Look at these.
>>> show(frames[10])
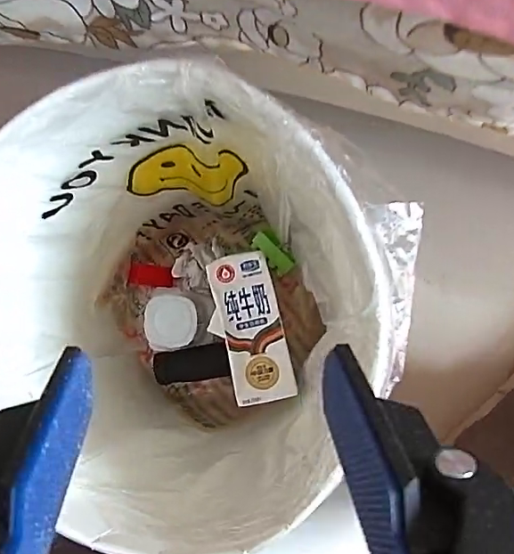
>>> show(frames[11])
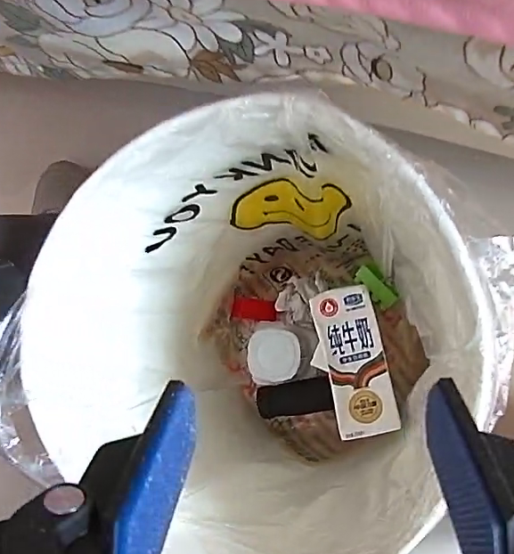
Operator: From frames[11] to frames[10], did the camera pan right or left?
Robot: Right
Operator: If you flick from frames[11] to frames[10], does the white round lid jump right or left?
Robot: Left
